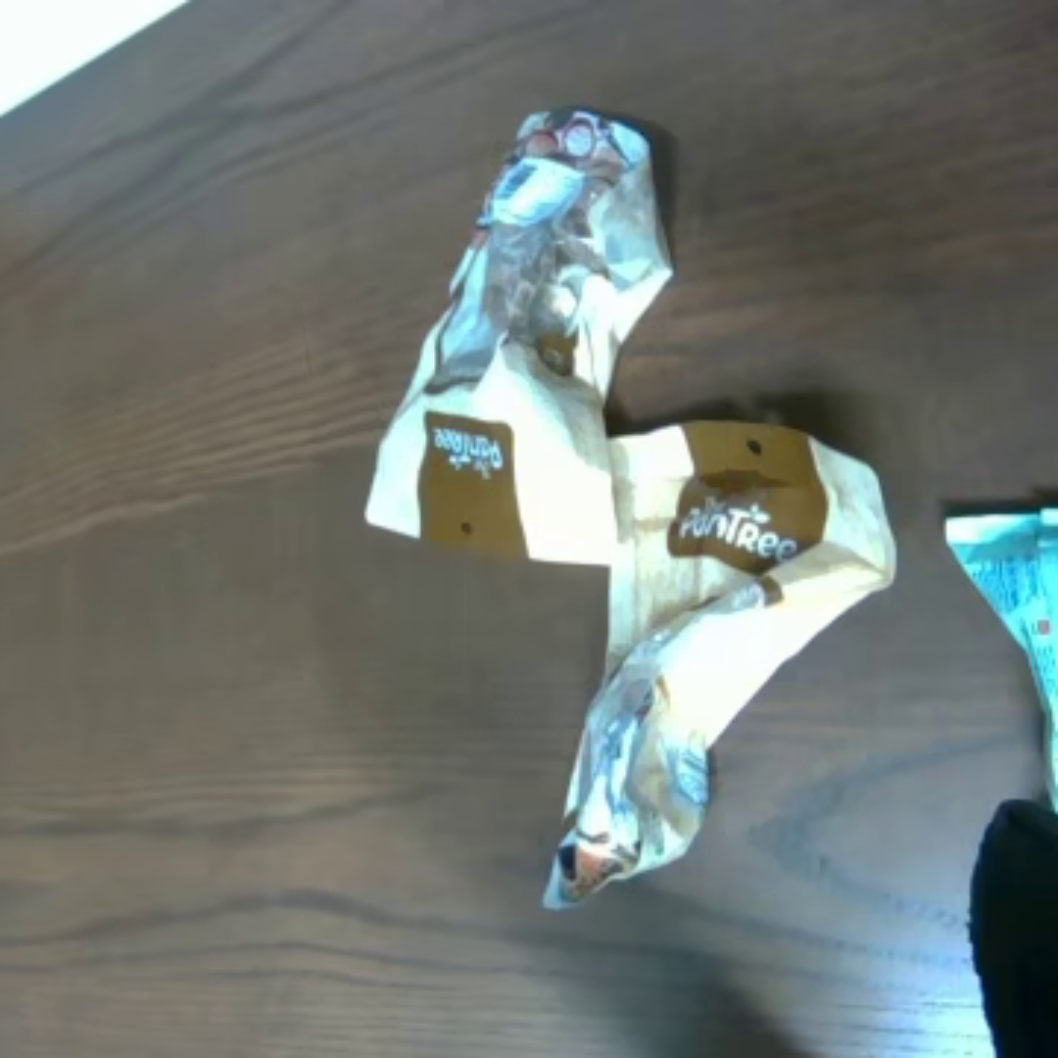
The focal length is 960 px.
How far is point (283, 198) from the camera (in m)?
0.58
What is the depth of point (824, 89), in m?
0.43
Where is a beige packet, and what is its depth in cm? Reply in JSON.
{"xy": [492, 483], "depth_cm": 44.0}
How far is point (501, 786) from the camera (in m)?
0.46
